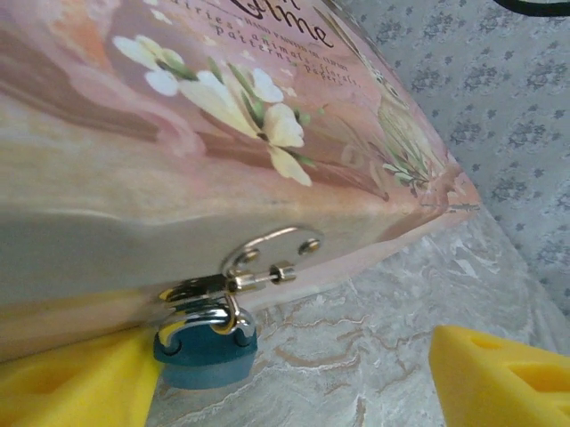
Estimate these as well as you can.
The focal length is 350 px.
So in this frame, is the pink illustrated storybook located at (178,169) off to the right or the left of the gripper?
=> Left
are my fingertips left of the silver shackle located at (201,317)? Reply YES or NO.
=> NO
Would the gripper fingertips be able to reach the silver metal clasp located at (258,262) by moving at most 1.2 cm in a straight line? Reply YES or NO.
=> NO
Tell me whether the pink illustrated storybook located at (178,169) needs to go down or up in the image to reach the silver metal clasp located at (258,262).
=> Down
